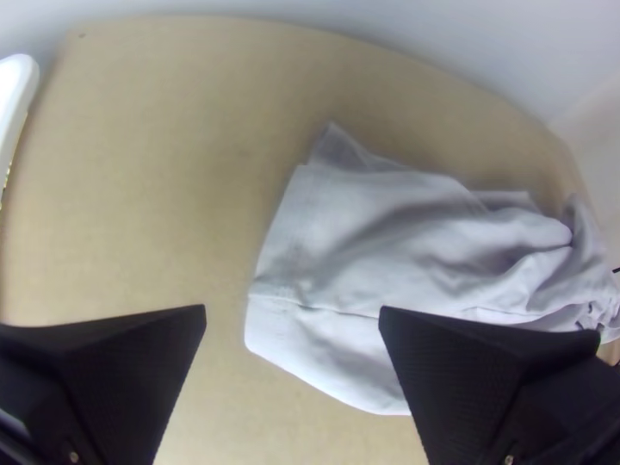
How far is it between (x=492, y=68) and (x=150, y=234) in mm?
594

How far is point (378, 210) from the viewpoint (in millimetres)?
179

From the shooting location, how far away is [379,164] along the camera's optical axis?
23.6cm

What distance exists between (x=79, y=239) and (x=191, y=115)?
120mm

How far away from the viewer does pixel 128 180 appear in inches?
6.50

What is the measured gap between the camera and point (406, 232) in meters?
0.17

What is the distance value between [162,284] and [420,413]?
0.479ft

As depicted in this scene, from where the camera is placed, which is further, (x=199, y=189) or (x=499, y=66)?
(x=499, y=66)

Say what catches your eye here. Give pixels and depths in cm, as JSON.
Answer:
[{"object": "shirt", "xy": [414, 249], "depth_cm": 16.9}]

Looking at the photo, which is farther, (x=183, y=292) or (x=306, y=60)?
(x=306, y=60)

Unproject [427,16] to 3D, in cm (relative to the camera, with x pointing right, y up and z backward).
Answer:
(17.6, 31.2, -32.3)

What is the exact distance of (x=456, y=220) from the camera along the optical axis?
0.20 m

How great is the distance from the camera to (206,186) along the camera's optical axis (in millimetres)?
184

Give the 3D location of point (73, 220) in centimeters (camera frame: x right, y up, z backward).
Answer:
(-14.7, 0.9, -14.3)

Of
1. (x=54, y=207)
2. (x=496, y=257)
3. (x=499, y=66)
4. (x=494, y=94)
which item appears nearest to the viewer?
(x=54, y=207)

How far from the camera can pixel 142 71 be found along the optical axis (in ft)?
0.64

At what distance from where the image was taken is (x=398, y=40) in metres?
0.36

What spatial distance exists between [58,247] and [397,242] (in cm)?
20.7
